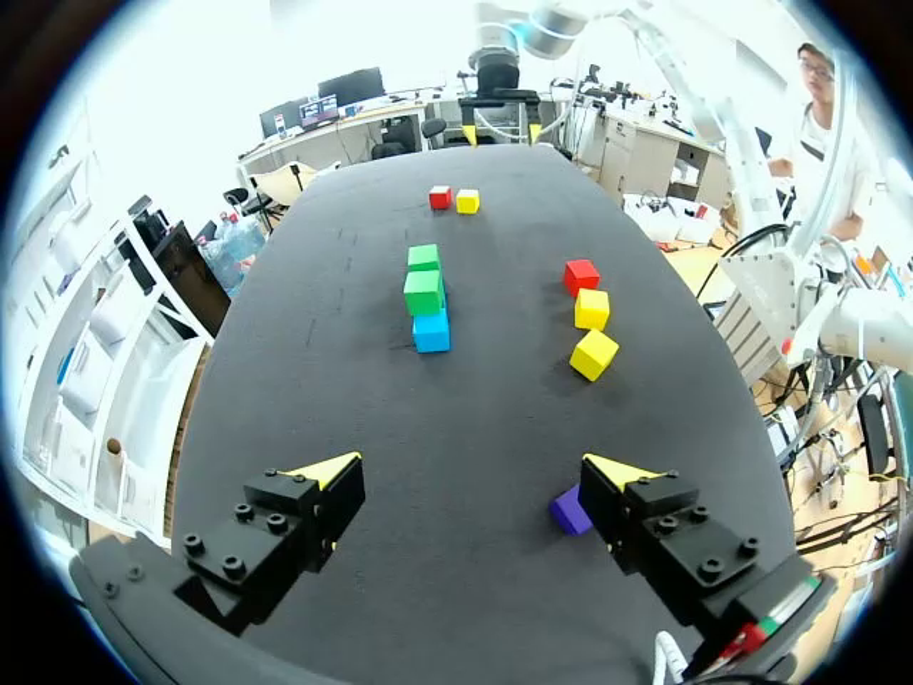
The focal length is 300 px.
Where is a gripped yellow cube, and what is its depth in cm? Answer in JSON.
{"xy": [467, 199], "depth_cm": 42.9}
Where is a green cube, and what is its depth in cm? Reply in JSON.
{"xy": [422, 288], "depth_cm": 25.8}
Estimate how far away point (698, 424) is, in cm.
22.4
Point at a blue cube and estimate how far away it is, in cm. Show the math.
Location: (430, 328)
Edge pixels: (429, 315), (432, 351)
Size in pixels = √((432 − 429)² + (351 − 315)²) = 36 px
True size ≈ 3.4 cm
Depth = focal length × true size / size in pixels = 300 × 3.4 / 36 = 28.3 cm
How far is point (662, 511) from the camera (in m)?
0.061
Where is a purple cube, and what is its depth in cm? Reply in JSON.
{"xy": [565, 507], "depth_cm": 17.3}
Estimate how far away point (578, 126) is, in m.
1.937
